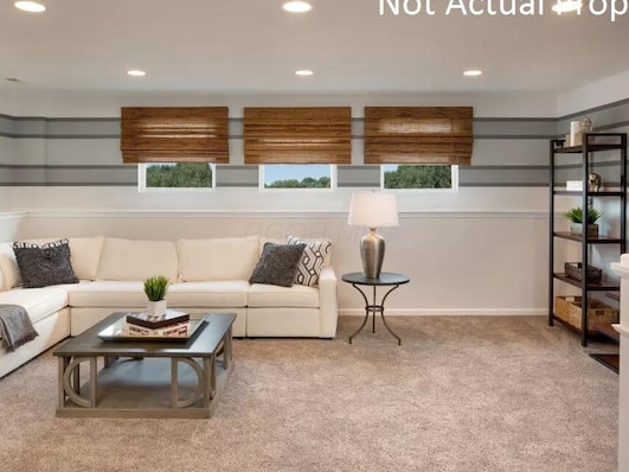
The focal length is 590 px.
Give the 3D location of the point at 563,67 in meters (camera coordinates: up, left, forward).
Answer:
(1.28, -1.89, 4.47)

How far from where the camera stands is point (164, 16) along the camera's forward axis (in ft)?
10.5

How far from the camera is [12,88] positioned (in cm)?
556

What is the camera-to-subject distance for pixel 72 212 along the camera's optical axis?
599 centimetres

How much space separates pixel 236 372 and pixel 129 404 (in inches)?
33.9

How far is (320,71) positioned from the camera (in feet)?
15.4

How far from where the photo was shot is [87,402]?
3324 mm

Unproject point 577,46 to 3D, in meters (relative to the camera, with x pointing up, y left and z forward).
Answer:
(1.23, -1.72, 3.83)

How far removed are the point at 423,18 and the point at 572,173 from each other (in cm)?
316

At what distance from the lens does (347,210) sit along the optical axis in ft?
19.4

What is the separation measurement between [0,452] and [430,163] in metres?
4.41

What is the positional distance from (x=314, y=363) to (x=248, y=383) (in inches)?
25.2

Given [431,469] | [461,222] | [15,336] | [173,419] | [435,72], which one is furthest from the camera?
[461,222]

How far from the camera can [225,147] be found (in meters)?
5.93

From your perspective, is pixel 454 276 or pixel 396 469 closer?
pixel 396 469

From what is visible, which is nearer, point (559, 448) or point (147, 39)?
point (559, 448)

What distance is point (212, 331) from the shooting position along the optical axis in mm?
3765

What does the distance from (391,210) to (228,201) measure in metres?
1.91

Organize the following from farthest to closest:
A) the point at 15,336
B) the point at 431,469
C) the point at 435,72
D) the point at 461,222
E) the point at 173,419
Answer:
the point at 461,222, the point at 435,72, the point at 15,336, the point at 173,419, the point at 431,469

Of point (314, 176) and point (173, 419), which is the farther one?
point (314, 176)

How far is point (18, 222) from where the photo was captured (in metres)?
5.91

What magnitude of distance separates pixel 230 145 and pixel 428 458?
3.99 m

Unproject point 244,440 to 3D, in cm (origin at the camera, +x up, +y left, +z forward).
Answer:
(-103, 35, 299)
